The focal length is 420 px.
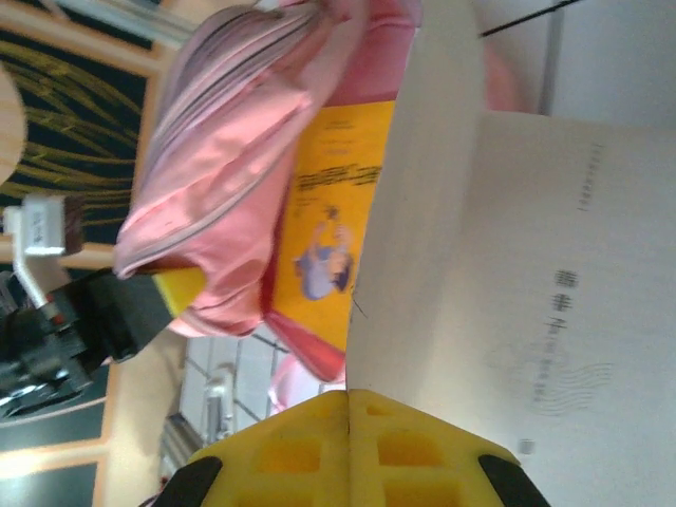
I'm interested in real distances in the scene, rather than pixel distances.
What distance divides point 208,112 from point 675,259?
0.265 metres

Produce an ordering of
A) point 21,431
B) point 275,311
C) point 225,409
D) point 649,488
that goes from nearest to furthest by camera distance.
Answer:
point 649,488 → point 275,311 → point 225,409 → point 21,431

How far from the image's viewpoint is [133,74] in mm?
728

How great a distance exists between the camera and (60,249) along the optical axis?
0.930ft

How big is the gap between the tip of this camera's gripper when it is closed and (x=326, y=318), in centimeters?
29.1

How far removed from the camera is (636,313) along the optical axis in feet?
0.659

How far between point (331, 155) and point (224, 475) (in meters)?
0.342

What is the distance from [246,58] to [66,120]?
57.8 centimetres

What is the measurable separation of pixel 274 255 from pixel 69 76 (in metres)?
0.524

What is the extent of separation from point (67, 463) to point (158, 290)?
0.643 m

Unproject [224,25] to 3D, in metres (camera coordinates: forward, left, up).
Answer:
(0.271, 0.074, 0.152)

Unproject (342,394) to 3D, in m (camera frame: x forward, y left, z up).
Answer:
(0.086, -0.001, -0.028)

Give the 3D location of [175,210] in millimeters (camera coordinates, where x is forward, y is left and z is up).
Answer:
(263, 102, 30)

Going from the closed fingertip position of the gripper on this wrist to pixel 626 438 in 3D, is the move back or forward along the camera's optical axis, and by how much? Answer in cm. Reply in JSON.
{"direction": "forward", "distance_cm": 10.4}

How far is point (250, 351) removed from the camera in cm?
56.1

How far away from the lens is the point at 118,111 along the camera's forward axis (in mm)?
720

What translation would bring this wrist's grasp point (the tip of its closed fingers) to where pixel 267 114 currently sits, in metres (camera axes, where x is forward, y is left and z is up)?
(0.170, 0.046, 0.125)

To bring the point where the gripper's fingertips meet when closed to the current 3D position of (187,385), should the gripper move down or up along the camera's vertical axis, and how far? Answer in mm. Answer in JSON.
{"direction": "down", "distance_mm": 191}

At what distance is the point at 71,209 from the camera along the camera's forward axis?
297 millimetres

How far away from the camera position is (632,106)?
0.754 ft

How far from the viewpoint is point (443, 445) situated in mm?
67

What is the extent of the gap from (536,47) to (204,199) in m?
0.242

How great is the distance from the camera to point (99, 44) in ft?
2.272

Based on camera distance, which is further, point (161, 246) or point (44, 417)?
point (44, 417)

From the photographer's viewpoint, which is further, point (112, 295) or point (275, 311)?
point (275, 311)

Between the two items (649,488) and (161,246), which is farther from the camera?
(161,246)

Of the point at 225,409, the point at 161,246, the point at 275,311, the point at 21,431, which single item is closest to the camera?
the point at 161,246
